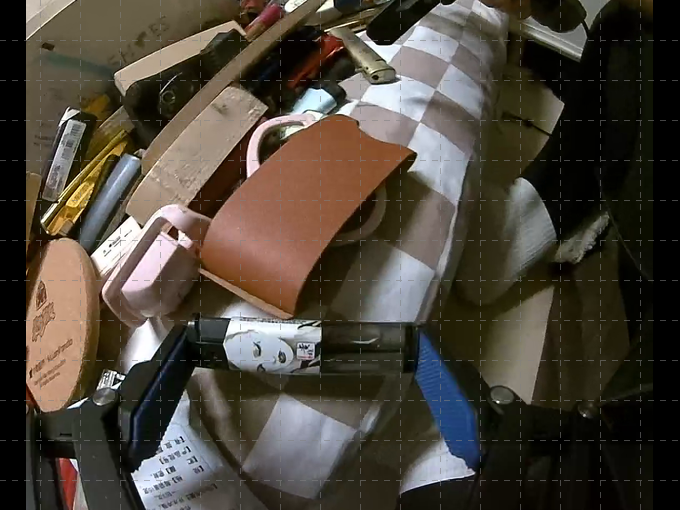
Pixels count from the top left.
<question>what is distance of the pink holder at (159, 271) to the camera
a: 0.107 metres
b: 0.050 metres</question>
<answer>a</answer>
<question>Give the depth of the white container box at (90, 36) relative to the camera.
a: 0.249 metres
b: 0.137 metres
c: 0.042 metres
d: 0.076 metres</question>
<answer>b</answer>
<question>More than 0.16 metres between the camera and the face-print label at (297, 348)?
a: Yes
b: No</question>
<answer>b</answer>
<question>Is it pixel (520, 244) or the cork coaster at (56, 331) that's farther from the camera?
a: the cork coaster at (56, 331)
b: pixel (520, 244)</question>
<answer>b</answer>
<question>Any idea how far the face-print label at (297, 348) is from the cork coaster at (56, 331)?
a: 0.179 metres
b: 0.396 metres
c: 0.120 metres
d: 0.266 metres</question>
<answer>c</answer>
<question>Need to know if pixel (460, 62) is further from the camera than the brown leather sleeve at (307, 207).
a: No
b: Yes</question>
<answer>b</answer>
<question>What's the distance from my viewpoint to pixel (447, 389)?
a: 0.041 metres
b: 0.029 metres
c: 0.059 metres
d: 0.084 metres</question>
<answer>d</answer>
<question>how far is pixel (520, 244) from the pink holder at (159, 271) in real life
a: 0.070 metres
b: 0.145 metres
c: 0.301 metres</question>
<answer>c</answer>
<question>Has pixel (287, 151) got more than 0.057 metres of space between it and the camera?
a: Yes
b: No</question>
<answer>a</answer>
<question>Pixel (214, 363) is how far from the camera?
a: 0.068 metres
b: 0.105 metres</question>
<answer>b</answer>
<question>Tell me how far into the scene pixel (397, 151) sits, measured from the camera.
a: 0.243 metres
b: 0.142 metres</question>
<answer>b</answer>
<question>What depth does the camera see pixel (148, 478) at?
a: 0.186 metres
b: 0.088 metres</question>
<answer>b</answer>
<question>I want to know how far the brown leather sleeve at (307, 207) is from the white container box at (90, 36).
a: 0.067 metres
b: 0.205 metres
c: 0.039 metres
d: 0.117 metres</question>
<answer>b</answer>
